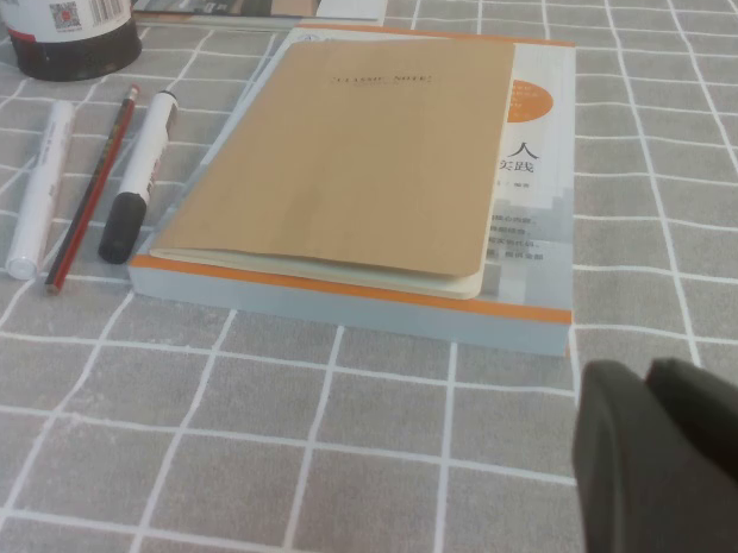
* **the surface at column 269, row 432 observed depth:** 26 cm
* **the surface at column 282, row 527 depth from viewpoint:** 24 cm
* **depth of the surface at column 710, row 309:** 31 cm
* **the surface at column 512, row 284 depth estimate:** 30 cm
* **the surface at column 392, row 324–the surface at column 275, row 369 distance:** 5 cm
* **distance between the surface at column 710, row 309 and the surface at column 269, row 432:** 19 cm
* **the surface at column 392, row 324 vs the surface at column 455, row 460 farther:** the surface at column 392, row 324
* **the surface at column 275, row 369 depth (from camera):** 29 cm
